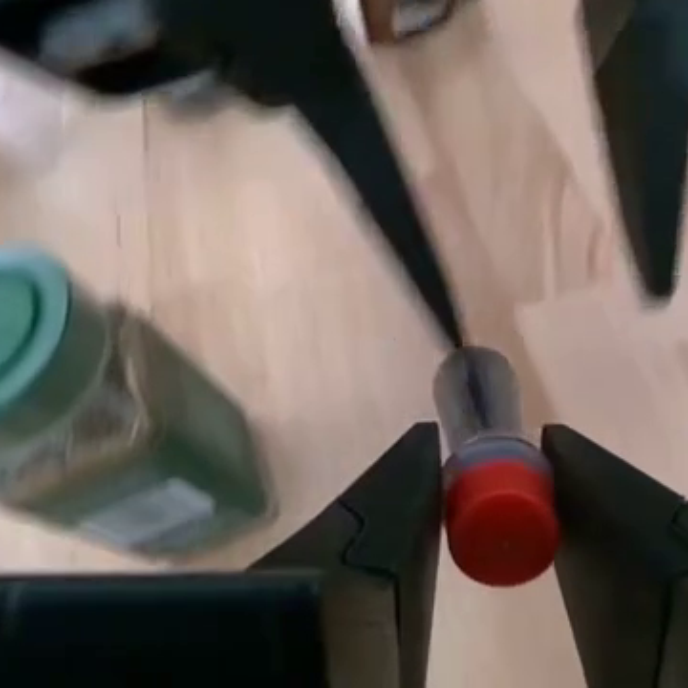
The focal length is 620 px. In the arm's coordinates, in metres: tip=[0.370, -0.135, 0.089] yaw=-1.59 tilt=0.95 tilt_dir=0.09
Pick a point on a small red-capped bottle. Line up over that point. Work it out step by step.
Small red-capped bottle: at (501, 518)
Going straight down, the gripper lands at: (494, 458)
Gap right in the picture ≈ 0.001 m
Gap up in the picture ≈ -0.017 m
Picture right, in the arm's axes = (cos(yaw), sin(yaw)) = (cos(-1.59), sin(-1.59)) = (-0.019, -1.000)
Picture up, in the arm's axes = (-sin(yaw), cos(yaw)) = (1.000, -0.019)
Move = gap right × picture right + gap up × picture up = 0.001 × (-0.019, -1.000) + (-0.017) × (1.000, -0.019) = (-0.017, -0.001) m
Goal = tip + move = (0.370, -0.135) + (-0.017, -0.001) = (0.353, -0.136) m
Distance to move = √((-0.017)² + (-0.001)²) = 0.017 m
Lined up before the move (within 0.02 m)? 0.017 < 0.02, so yes
